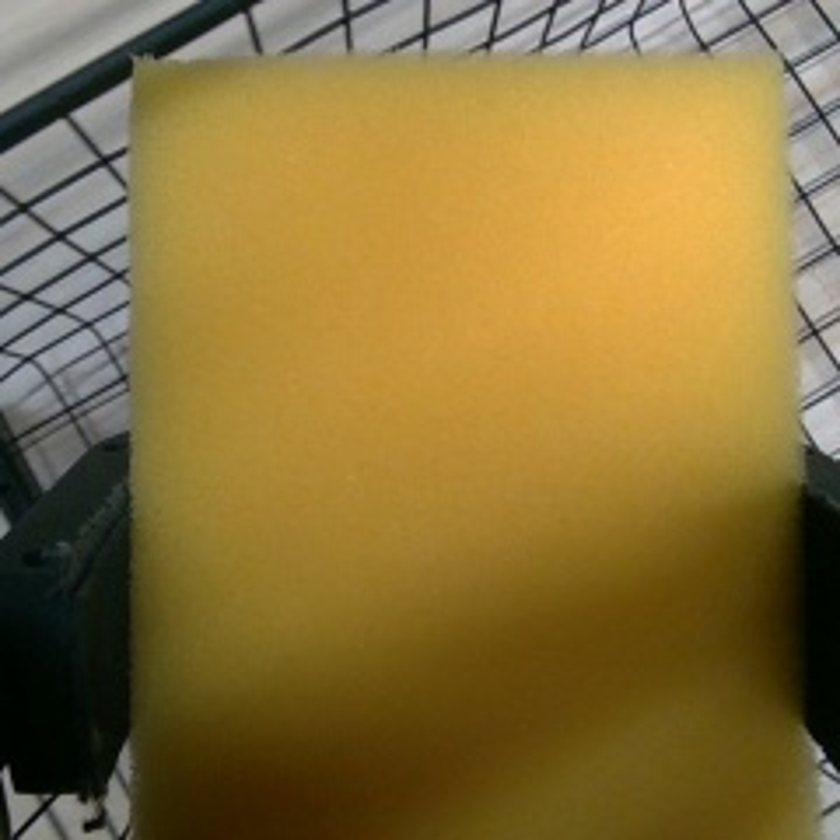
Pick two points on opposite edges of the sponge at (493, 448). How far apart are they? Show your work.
Physical size ≈ 6.2 cm
Edge pixels: (134, 448), (799, 448)
Apparent size = 799 - 134 = 665 px
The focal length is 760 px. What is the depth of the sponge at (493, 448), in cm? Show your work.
Distance from the camera = focal length * physical size / apparent size = 760 * 6.2 / 665 = 7.1 cm
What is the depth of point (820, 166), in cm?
16.3
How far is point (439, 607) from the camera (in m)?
0.07
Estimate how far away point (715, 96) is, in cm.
6.9
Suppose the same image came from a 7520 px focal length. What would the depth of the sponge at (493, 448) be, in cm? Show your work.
Distance from the camera = focal length * physical size / apparent size = 7520 * 6.2 / 665 = 70.1 cm
